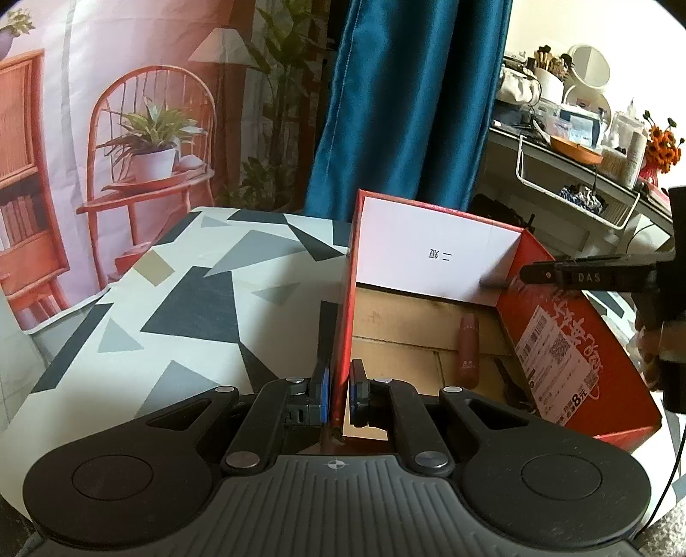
Which is farther from the spot the photo was taken from, point (x=139, y=337) or point (x=254, y=169)? Point (x=254, y=169) sits farther back.
Going by depth from the camera, is point (x=401, y=52) the nearer one relative to point (x=546, y=298)? (yes/no) No.
Point (x=225, y=35) vs point (x=502, y=166), which is nearer the lens? Point (x=225, y=35), by the look of it.
Is point (x=194, y=177) more than 200 cm from where the picture was taken? (yes/no) No.
Kindly provide the distance between point (x=546, y=298) and point (x=401, y=52). Measure in cm. About 44.8 cm, straight-line.
How far apart are point (x=194, y=177) and point (x=225, y=35) in real space, point to point in cm? About 47.8 cm, straight-line.
